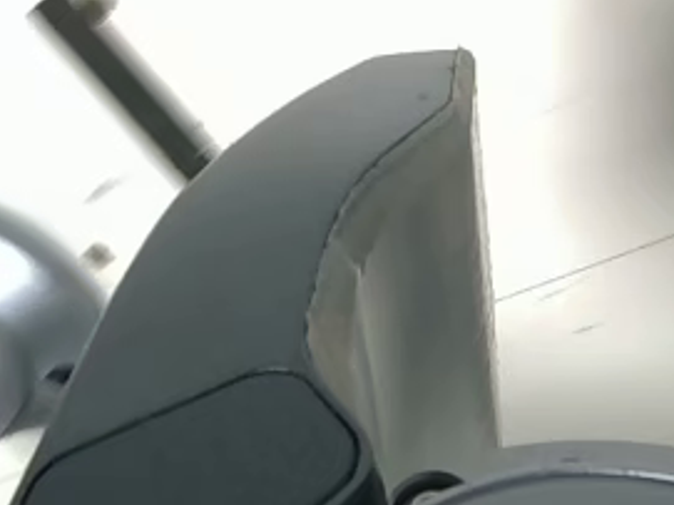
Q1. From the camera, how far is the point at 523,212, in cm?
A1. Maybe 28 cm.

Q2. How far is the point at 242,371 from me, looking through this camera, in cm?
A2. Depth: 8 cm.

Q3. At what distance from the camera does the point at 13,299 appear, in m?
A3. It's about 0.35 m away.

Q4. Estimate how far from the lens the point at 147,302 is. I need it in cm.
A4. Roughly 9 cm.

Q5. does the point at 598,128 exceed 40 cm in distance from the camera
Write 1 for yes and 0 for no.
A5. 0

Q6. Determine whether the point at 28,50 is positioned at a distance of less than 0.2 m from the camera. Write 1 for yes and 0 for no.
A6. 0

